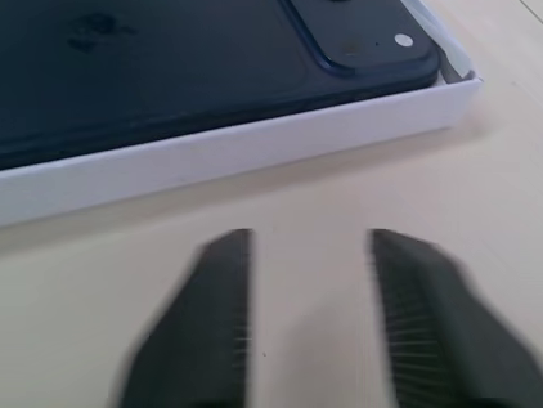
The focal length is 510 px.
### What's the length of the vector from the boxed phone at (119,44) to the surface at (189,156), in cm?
It's about 4.1 centimeters.

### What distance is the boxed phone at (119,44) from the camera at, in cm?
Somewhere near 15.0 centimeters.

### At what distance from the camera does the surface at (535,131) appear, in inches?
Approximately 7.9 inches.

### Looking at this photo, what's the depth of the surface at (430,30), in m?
0.186 meters from the camera.

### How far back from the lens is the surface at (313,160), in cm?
It's 17.5 centimeters away.

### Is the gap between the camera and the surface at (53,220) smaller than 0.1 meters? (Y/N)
N

